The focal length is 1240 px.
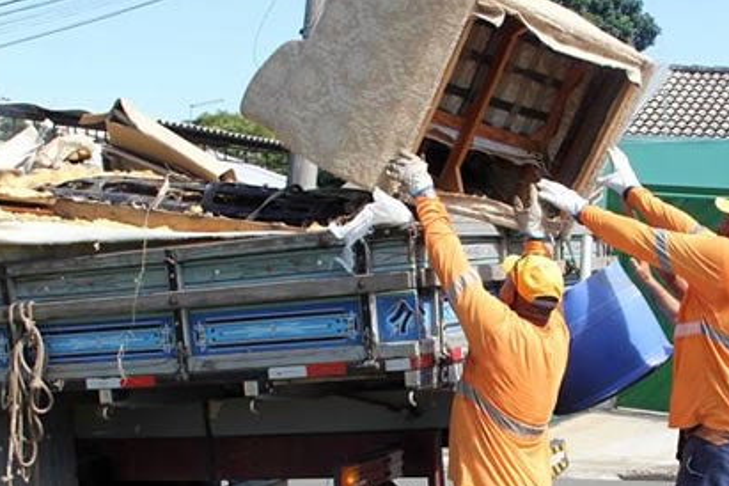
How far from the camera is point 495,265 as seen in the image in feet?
15.6

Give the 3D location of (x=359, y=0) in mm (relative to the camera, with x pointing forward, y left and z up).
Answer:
(4487, 20, 875)

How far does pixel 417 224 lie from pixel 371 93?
1.84ft

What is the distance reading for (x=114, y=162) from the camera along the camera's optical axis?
6.54 meters

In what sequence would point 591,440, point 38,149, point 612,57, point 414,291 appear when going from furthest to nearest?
point 591,440 > point 38,149 > point 612,57 > point 414,291

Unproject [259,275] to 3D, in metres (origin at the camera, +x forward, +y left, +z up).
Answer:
(4.34, 0.37, -0.12)

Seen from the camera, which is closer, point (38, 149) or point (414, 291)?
point (414, 291)

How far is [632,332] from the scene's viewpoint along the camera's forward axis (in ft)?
15.6

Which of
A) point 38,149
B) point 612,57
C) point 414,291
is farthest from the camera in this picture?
point 38,149

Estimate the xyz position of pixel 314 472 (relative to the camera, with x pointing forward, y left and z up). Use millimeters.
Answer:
(5167, 208, -961)

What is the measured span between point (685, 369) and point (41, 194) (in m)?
2.72

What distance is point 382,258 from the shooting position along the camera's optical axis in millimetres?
4186

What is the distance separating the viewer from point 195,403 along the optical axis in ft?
17.0

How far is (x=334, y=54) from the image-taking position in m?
4.54

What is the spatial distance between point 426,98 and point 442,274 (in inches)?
27.4

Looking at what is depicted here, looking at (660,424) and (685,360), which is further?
(660,424)

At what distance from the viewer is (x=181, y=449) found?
539cm

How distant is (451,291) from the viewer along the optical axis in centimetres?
412

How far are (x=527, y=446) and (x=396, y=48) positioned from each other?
4.86 ft

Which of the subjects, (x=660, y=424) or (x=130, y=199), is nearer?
(x=130, y=199)

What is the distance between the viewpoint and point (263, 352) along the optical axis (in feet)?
14.3

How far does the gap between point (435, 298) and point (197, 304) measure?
858 mm

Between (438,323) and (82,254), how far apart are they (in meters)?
1.41
